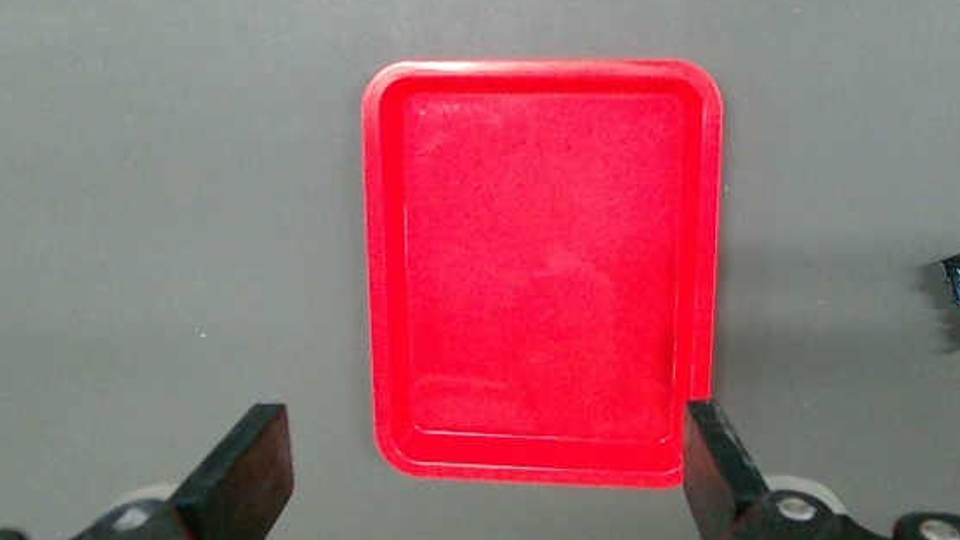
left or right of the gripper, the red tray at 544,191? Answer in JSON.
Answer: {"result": "right"}
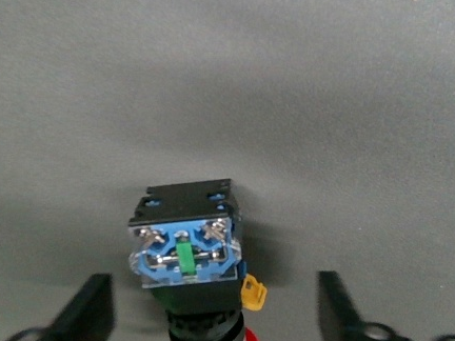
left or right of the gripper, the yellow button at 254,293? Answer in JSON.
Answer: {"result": "right"}
